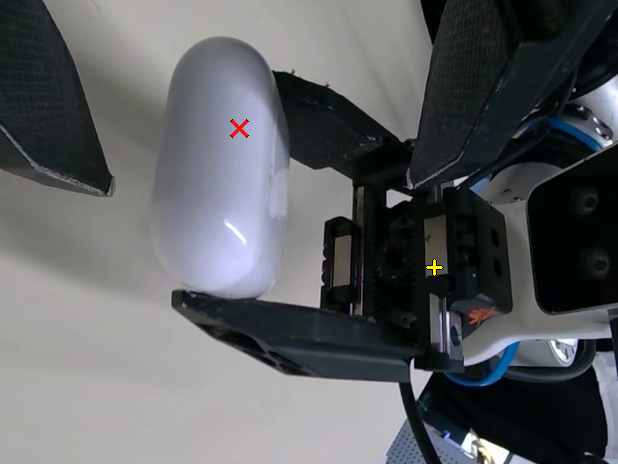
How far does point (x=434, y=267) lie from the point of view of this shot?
135 millimeters

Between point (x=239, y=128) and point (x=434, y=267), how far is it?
82 millimeters

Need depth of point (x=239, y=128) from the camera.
80 millimeters

